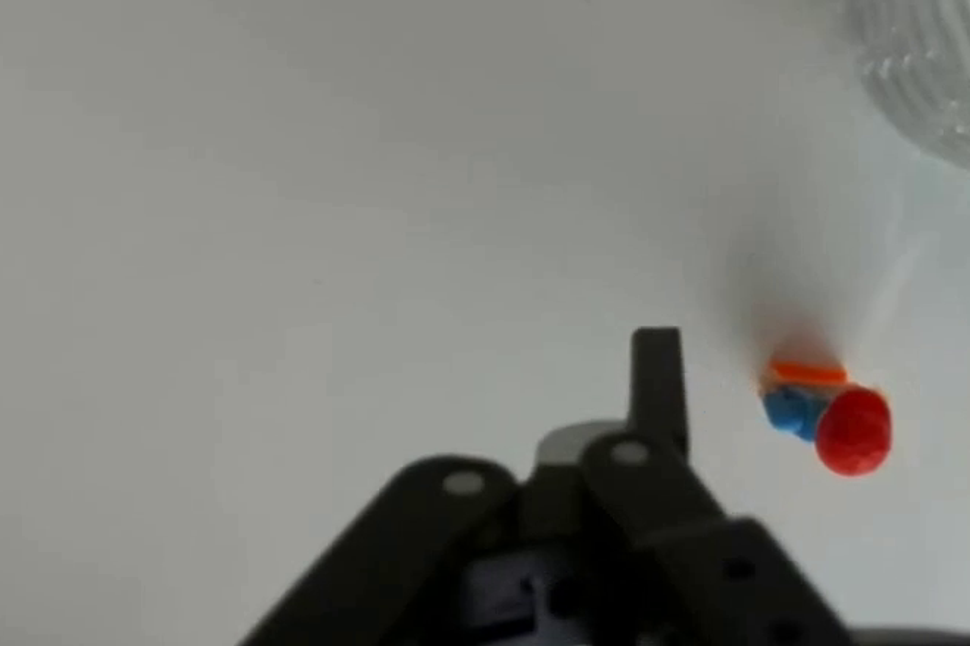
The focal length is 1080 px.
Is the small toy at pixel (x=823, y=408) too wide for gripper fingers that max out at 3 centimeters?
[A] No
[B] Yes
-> A
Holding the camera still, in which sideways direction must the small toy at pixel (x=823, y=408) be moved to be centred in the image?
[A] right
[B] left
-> B
